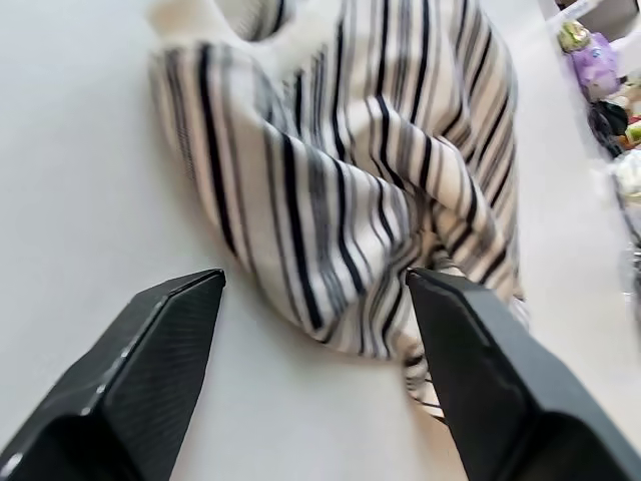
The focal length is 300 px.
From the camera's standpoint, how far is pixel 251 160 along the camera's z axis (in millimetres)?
92

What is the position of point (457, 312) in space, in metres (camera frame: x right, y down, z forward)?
(0.032, 0.012, 0.069)

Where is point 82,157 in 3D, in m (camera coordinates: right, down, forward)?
(-0.066, -0.028, 0.085)

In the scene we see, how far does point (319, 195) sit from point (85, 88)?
76mm

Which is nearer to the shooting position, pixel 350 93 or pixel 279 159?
pixel 279 159

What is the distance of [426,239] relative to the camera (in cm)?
15.8

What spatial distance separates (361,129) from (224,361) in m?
0.105

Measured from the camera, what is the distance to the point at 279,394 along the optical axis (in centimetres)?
10.5

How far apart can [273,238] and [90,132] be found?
0.060 metres

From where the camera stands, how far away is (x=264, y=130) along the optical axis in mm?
90

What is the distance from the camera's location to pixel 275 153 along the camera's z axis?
9.2 cm

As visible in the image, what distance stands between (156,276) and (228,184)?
3.5cm

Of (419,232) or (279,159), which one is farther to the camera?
(419,232)

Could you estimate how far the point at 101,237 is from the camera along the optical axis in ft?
0.280

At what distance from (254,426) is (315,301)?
1.76 inches

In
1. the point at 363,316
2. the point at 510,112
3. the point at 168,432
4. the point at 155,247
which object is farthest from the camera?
the point at 510,112

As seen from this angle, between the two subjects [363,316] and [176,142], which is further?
[363,316]

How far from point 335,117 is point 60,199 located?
0.321 ft

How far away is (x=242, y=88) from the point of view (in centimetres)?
8.7

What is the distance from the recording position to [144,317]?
6.6 cm

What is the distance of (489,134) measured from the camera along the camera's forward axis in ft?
0.568

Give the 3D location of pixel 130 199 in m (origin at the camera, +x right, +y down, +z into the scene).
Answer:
(-0.056, -0.017, 0.090)

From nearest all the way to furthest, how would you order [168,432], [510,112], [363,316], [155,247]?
1. [168,432]
2. [155,247]
3. [363,316]
4. [510,112]
